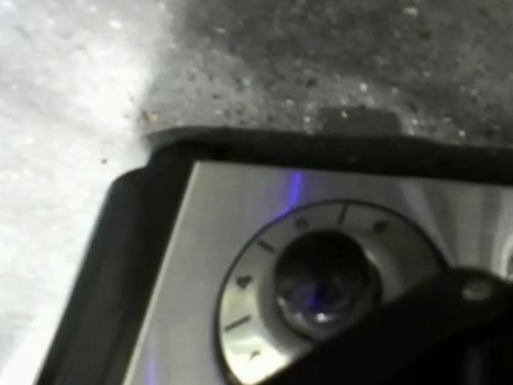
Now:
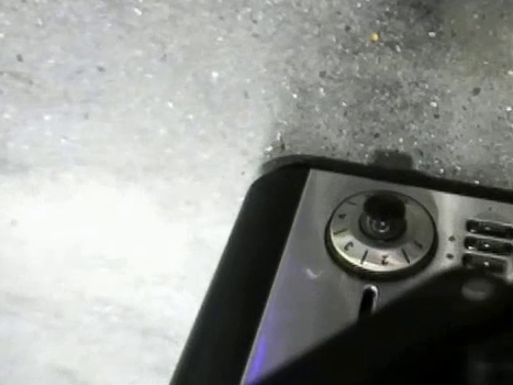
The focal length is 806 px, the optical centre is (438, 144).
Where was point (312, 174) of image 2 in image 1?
[199, 171]
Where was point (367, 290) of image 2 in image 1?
out of view
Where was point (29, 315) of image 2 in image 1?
out of view
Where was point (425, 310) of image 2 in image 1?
on the gripper
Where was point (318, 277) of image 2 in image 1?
out of view
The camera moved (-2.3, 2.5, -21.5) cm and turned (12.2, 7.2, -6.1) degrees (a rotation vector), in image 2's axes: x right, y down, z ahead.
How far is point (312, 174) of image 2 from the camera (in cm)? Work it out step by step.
In image 1: (199, 171)
Lens distortion: small
Without the rotation = (199, 171) rotated by (-12.2, -7.2, 6.1) degrees = (64, 319)
Disparity in x = 64 − 312 = -248 px
Pixels from centre = 64 − 438 = -374 px
Depth = (focal length × move right − pixels from centre × move ahead) / disparity = (806 × (-2.3) − (-374) × (-21.5)) / (-248) = (-1853.8 − 8041) / (-248) = -9894.8 / (-248) = 39.9 cm
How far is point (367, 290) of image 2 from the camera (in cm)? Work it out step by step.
In image 1: out of view, so can't triangulate
Depth by eye ≈ 35.4 cm
